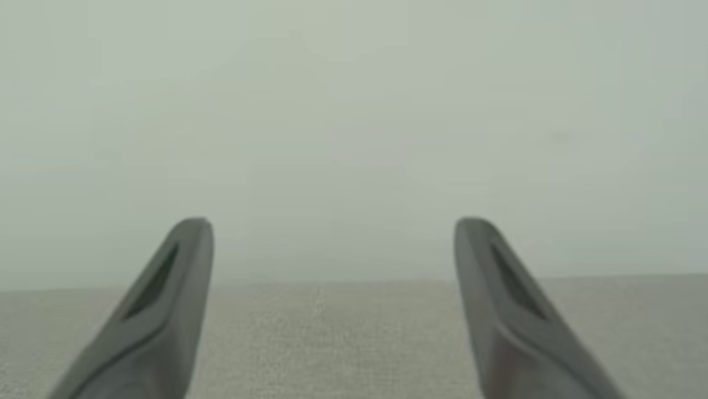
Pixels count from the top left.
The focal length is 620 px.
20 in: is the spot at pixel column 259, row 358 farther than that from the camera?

No.

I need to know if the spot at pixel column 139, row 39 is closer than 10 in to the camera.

No.

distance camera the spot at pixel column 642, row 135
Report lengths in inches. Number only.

24.2

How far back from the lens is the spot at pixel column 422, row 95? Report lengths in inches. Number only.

24.4

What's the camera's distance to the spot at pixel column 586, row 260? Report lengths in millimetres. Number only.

666

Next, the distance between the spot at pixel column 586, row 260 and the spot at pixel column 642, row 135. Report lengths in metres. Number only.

0.143

